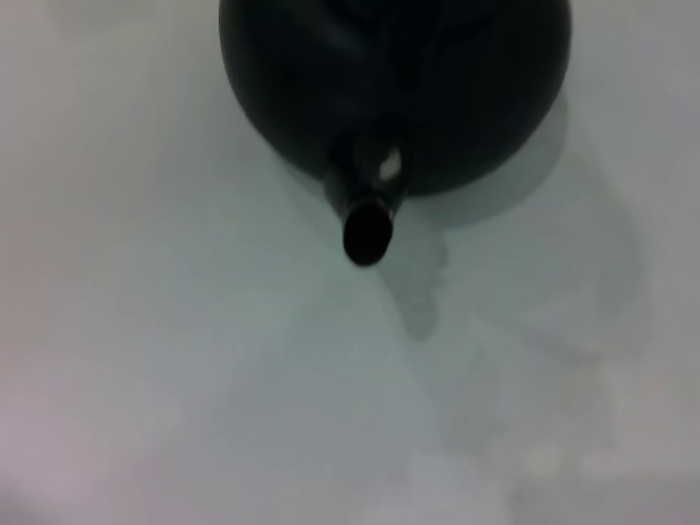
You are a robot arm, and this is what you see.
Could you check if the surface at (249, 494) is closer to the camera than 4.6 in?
No
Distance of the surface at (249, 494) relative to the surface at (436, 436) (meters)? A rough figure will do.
0.07 m
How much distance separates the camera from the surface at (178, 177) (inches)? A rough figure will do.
11 in
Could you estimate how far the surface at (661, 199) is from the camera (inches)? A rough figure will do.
12 in
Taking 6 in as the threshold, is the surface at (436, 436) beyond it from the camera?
Yes
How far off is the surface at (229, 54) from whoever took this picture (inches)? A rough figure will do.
9 in
